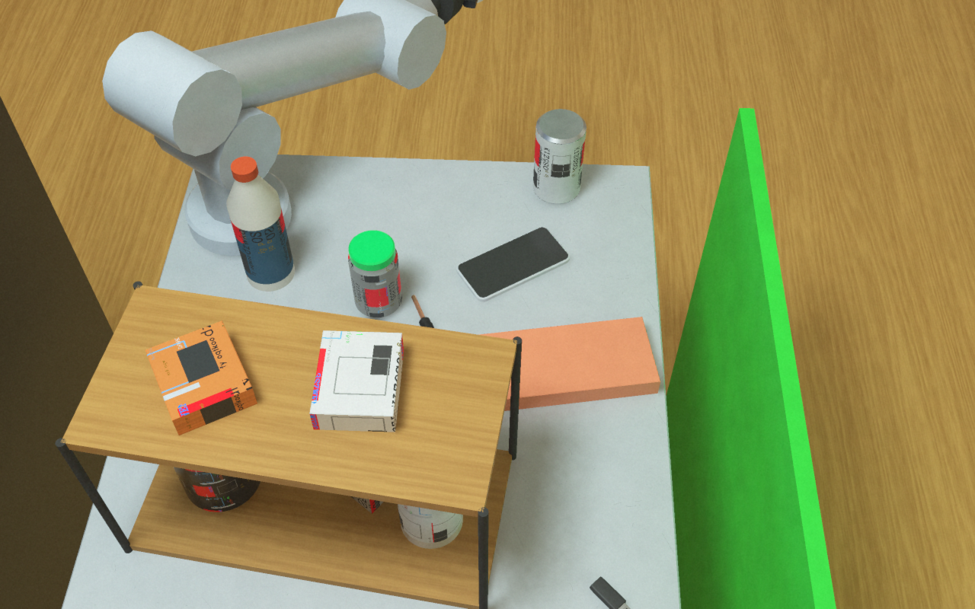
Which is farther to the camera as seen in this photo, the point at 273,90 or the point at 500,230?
the point at 500,230

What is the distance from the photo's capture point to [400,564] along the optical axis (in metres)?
1.121

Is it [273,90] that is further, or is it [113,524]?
[273,90]

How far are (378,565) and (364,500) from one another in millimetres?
71

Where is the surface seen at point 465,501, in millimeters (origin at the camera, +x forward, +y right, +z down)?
(925, -19, 173)

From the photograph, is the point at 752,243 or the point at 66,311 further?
the point at 66,311

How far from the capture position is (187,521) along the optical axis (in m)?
1.151

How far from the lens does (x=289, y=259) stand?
4.423ft

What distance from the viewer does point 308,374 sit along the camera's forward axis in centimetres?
100.5

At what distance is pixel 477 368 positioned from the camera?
1010 millimetres

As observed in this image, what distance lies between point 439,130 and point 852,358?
1080 mm

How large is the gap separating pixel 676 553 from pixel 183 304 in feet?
1.915

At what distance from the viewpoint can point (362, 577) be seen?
111.2 centimetres

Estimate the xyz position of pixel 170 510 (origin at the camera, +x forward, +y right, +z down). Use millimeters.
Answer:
(1159, -350, 227)

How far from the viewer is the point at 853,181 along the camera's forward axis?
2428 millimetres

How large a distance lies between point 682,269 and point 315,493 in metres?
1.286

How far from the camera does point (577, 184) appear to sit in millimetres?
1439
